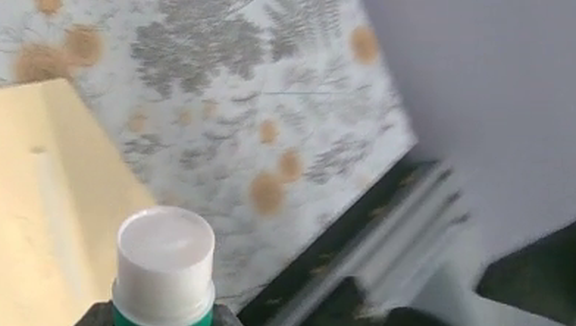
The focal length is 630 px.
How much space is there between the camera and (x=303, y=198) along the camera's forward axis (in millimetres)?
595

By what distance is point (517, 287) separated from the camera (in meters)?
0.254

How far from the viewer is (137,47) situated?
18.93 inches

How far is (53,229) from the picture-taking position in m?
0.405

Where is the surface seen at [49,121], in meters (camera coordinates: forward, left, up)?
(0.416, 0.163, 0.030)

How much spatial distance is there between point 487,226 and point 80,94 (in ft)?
1.734

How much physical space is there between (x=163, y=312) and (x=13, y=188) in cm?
32.2

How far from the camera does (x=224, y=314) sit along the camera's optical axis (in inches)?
5.11

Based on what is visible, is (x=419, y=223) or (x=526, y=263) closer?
(x=526, y=263)

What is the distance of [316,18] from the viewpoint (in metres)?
0.642

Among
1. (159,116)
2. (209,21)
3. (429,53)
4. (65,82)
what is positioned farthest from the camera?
(429,53)

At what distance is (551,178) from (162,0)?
449mm

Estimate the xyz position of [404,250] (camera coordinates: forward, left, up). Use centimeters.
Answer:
(69.5, -11.9, -9.4)

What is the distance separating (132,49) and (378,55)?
31.0cm

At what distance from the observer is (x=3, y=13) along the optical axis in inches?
15.95

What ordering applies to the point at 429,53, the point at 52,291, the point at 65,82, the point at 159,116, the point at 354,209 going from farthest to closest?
the point at 429,53 → the point at 354,209 → the point at 159,116 → the point at 65,82 → the point at 52,291

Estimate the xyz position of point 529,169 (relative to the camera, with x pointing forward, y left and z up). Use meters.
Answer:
(0.725, -0.248, -0.010)

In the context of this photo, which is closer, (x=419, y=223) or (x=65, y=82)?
(x=65, y=82)

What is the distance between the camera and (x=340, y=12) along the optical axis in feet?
2.201

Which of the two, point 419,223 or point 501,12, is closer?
point 501,12

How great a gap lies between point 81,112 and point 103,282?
122 millimetres

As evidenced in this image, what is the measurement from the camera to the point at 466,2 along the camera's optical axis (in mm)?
678

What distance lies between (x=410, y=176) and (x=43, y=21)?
45.1cm
